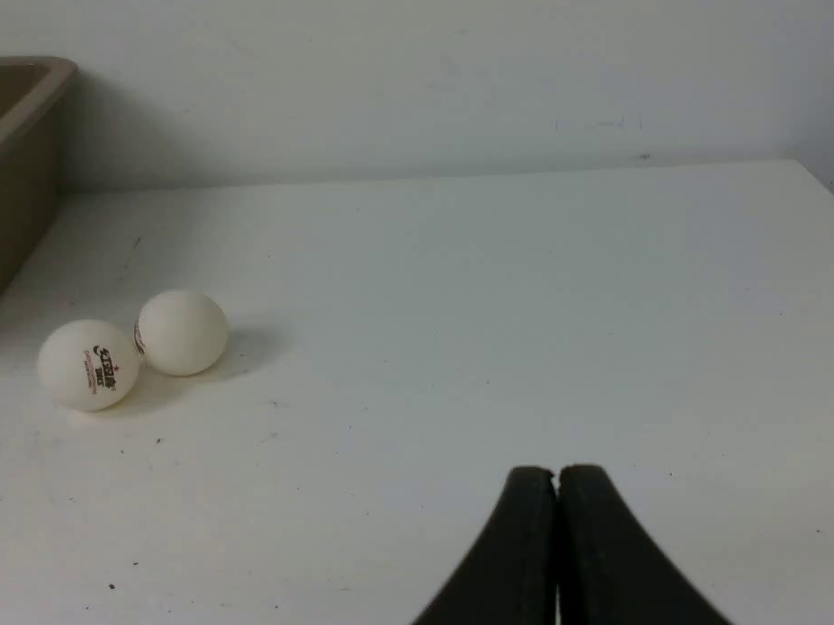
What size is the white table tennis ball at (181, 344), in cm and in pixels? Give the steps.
True size ≈ 3.9 cm
Opposite edges: (181, 290), (181, 375)
Size in the image = 375 − 290 = 85 px
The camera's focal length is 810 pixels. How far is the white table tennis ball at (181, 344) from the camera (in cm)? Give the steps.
Depth = focal length × true size / size in the image = 810 × 3.9 / 85 = 37.2 cm
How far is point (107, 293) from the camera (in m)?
0.453
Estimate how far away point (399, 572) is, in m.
0.303
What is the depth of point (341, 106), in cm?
55.3
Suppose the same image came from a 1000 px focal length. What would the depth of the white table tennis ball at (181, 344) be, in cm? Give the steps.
Depth = focal length × true size / size in the image = 1000 × 3.9 / 85 = 45.9 cm
